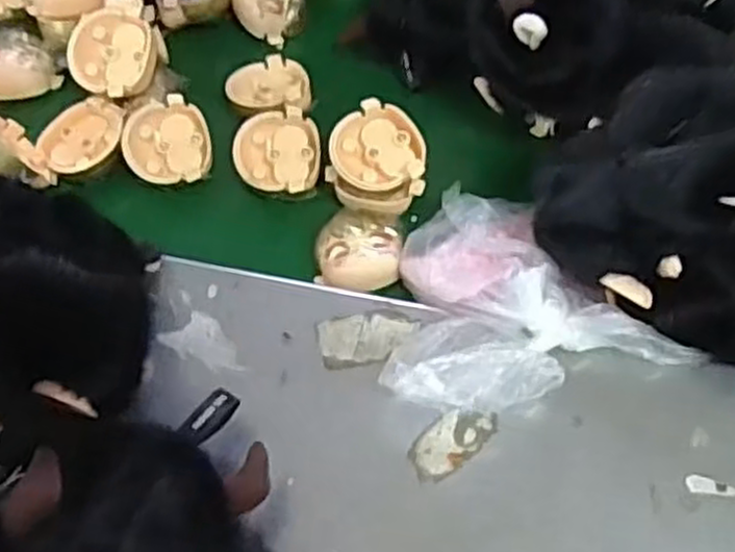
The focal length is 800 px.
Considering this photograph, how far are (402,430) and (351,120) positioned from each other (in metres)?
0.170

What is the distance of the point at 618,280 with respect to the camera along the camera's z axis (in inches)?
13.63

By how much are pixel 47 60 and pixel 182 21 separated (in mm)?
85

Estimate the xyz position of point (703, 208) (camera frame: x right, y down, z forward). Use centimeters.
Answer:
(13.7, -2.7, 32.2)

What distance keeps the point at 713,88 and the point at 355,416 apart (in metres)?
0.208

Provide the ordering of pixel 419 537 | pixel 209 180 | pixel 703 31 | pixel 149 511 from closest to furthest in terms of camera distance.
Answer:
pixel 149 511
pixel 419 537
pixel 703 31
pixel 209 180

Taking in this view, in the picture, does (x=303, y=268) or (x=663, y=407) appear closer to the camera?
(x=663, y=407)

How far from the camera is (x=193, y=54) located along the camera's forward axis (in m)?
0.515

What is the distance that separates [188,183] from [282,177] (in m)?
0.052

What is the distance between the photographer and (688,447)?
336 mm

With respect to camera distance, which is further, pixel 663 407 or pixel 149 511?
pixel 663 407

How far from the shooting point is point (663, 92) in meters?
0.346

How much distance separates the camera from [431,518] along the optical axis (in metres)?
0.328

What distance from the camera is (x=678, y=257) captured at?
348 mm

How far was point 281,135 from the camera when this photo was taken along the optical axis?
45.1 cm

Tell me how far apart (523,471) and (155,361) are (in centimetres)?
17.4

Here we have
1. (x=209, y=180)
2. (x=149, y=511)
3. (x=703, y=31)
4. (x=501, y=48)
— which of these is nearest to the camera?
(x=149, y=511)

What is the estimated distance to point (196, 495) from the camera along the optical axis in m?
0.297

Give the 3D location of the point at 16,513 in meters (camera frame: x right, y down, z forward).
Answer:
(-0.117, 0.079, 0.269)

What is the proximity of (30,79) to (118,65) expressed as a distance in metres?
0.068

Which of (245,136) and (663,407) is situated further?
(245,136)

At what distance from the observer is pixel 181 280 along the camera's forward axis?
0.392 m

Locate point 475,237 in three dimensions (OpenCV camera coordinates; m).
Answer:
(0.054, -0.019, 0.395)
